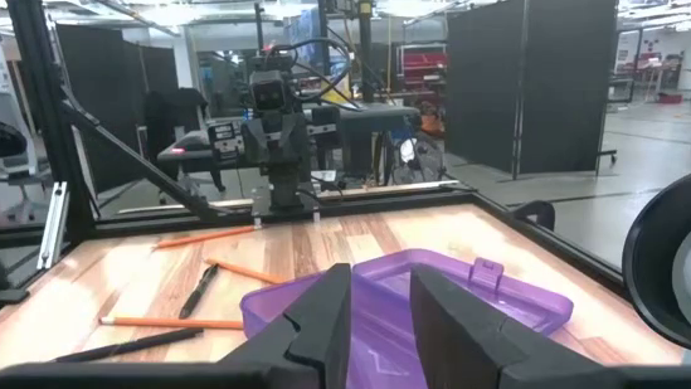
Which has the larger distance to the camera, point (539, 194) or point (609, 232)? Return JSON. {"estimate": "point (539, 194)"}
How far off is point (589, 136) from whoever took this picture? Measure in metres. A rough figure will do. Return JSON. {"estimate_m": 3.8}
What's the z-distance of point (446, 3) from the camera? Measure in metres. A rough figure will do. Return JSON. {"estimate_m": 4.3}
